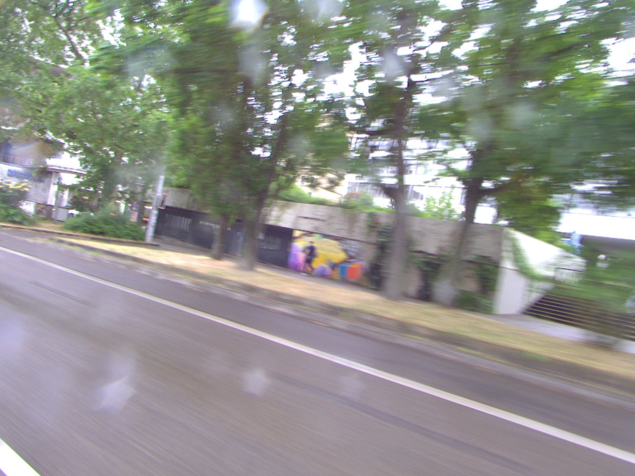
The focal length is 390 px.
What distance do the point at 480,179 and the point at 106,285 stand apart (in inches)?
369

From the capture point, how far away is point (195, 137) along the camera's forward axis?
1391 centimetres

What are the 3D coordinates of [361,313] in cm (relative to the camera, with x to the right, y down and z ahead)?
(93, 155, 826)

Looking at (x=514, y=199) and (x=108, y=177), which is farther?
(x=108, y=177)

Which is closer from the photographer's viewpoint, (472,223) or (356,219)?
(472,223)

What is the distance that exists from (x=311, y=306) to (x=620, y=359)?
5990 mm

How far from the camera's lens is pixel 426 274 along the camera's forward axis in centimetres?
1695

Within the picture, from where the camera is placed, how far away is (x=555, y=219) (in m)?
11.4

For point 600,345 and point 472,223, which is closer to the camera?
point 600,345

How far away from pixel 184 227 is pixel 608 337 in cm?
3295

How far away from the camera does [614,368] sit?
5862mm

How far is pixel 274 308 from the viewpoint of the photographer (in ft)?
28.8

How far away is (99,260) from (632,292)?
14.2 meters

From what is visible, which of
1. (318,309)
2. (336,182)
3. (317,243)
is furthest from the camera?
(317,243)

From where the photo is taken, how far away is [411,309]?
910 centimetres

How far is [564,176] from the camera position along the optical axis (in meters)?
8.10

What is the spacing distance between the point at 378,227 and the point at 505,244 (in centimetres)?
613

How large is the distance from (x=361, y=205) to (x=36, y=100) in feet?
71.1

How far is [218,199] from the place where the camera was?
534 inches

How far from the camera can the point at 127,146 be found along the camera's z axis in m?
25.1

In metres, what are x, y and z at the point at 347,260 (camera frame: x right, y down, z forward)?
(1.54, 1.11, 20.29)

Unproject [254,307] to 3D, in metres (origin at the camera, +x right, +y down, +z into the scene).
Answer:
(-1.42, 1.51, 8.96)

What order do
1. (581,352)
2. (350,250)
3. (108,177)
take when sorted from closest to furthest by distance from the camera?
1. (581,352)
2. (350,250)
3. (108,177)
